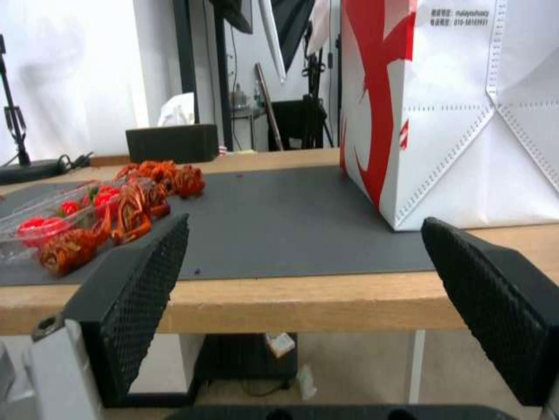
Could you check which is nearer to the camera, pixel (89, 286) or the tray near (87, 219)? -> Out of pixel (89, 286) and the tray near (87, 219), closest to the camera is pixel (89, 286).
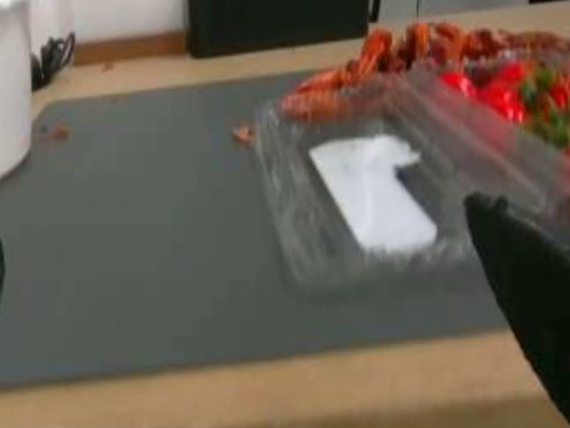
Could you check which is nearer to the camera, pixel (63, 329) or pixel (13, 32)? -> Out of pixel (63, 329) and pixel (13, 32), closest to the camera is pixel (63, 329).
